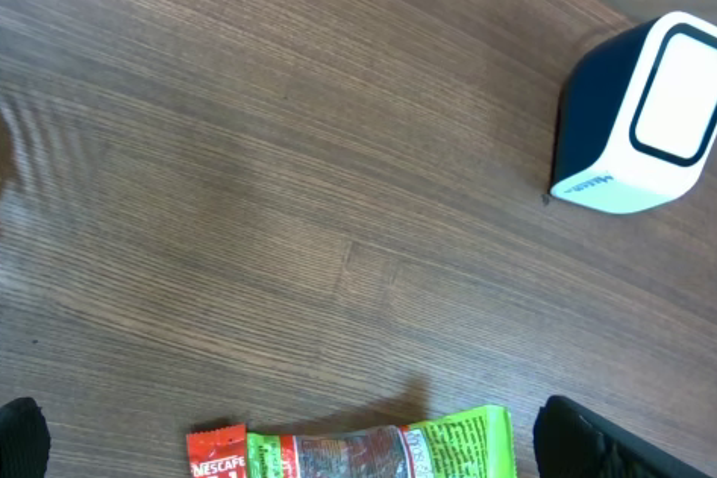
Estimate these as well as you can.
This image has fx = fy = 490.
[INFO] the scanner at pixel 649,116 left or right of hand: right
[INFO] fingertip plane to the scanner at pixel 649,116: 27 cm
